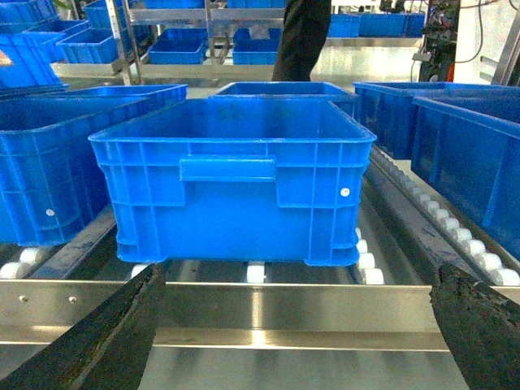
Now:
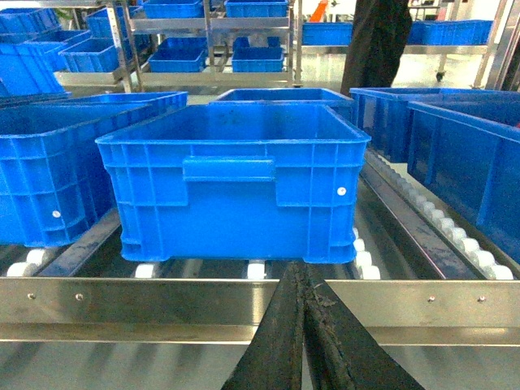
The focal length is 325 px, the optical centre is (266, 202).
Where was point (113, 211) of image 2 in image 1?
[108, 210]
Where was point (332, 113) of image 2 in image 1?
[336, 109]
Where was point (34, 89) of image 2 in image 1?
[30, 81]
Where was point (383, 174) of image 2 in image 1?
[387, 171]
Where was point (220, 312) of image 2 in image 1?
[218, 316]
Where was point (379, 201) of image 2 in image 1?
[382, 200]
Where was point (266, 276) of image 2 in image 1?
[265, 279]
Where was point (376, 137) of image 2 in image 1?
[379, 133]
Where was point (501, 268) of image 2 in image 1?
[508, 272]
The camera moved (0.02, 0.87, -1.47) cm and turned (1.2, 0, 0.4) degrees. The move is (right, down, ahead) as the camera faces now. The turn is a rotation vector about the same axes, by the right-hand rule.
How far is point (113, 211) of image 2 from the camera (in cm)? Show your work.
Same point in image 1: (108, 210)
Lens distortion: small
Corrected for the turn = (108, 210) rotated by (-1.2, 0, -0.4) degrees = (108, 218)
Shift in y = 218 - 211 = 7 px, too small to triangulate
Depth by eye ≈ 53.1 cm
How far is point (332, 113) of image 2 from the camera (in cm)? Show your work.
Same point in image 1: (336, 109)
Lens distortion: small
Corrected for the turn = (336, 109) rotated by (-1.2, 0, -0.4) degrees = (335, 116)
Shift in x = 335 - 332 = 3 px, too small to triangulate
Depth by eye ≈ 59.8 cm
